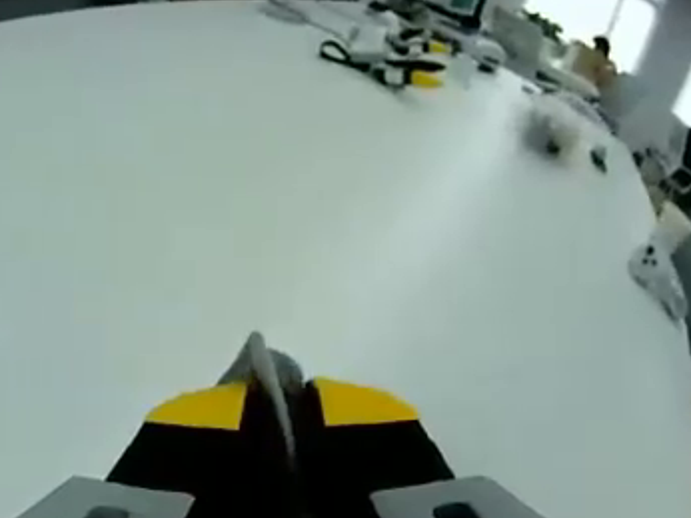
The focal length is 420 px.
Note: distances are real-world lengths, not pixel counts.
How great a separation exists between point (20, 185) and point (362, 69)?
636 mm

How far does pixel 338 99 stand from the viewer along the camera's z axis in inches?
23.50

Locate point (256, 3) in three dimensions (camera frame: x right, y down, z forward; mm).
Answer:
(-218, -674, 956)

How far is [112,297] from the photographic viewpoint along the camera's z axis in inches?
9.52

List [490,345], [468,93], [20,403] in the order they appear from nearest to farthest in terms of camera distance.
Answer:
[20,403], [490,345], [468,93]

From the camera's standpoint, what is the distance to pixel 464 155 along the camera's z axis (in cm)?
60.1

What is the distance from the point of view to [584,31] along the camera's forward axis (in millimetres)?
3963

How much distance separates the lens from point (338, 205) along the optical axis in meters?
0.400

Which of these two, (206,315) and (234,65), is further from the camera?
(234,65)

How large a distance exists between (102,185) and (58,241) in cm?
7.5

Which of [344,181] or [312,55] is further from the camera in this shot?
[312,55]

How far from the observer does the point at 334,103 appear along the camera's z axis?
22.95 inches

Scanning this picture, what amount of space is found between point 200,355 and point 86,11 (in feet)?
2.492

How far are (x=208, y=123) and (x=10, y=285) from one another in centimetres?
28.9

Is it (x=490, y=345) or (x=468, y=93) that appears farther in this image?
(x=468, y=93)

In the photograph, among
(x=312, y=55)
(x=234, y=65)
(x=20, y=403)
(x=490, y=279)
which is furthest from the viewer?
(x=312, y=55)

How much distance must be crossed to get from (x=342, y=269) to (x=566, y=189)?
52.3 cm

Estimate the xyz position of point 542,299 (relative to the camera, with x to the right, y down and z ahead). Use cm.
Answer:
(20.5, 4.7, 40.6)

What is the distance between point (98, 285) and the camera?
9.57 inches

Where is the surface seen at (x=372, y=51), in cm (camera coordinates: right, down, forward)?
(6.0, -37.5, 71.0)

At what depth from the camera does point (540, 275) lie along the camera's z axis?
0.435 meters

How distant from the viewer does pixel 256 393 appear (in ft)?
0.363

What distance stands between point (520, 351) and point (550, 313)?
8.1 cm
